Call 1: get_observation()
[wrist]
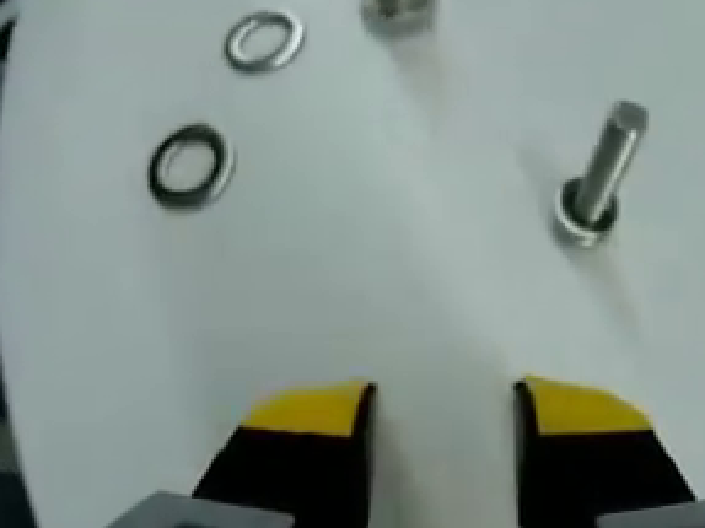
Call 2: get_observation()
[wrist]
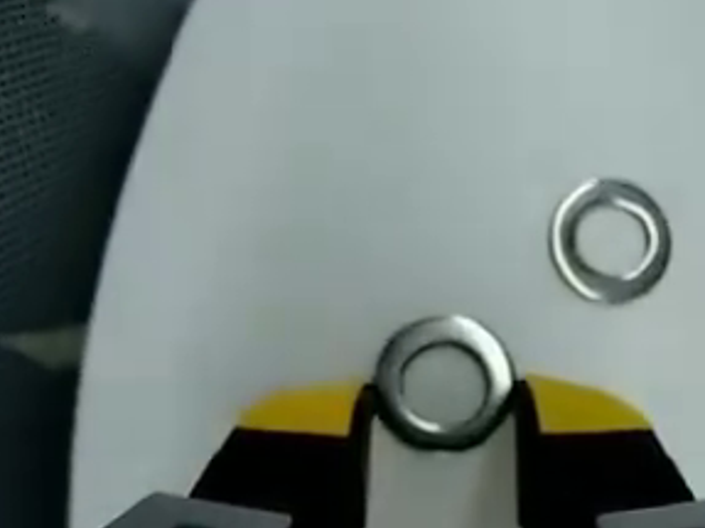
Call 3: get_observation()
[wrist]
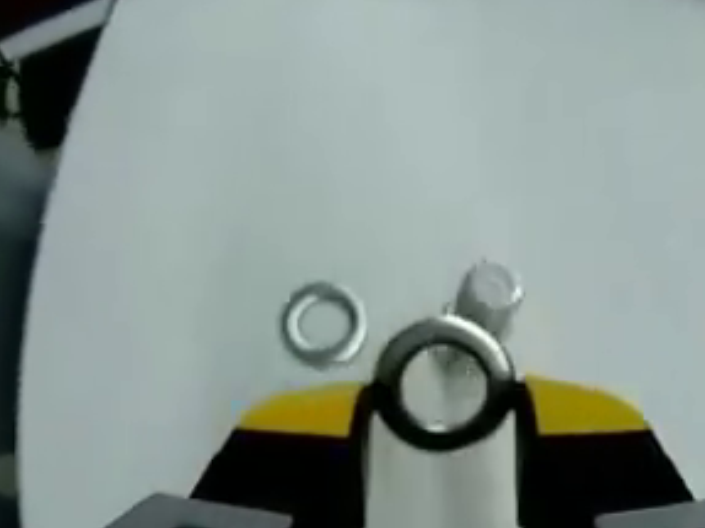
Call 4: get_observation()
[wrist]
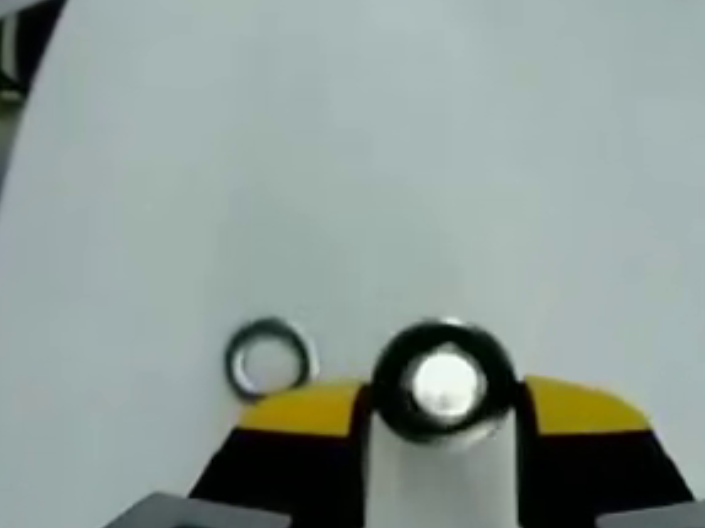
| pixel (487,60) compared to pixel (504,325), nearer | pixel (504,325) |
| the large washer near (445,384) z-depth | 0.132 m |
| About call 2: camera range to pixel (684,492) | 0.062 m |
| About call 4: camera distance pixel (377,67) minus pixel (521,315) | 0.040 m |
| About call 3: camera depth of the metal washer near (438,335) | 0.136 m |
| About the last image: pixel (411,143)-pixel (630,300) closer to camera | pixel (630,300) |
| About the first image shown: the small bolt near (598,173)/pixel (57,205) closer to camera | the small bolt near (598,173) |
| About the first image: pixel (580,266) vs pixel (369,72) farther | pixel (369,72) |
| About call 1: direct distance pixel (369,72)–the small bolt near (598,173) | 0.103 m |
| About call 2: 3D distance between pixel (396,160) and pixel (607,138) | 0.065 m |
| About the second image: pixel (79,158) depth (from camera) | 0.184 m |
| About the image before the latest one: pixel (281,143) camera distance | 0.260 m |
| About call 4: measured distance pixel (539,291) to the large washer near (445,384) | 0.081 m |
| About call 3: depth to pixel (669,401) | 0.190 m |
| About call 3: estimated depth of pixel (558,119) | 0.254 m |
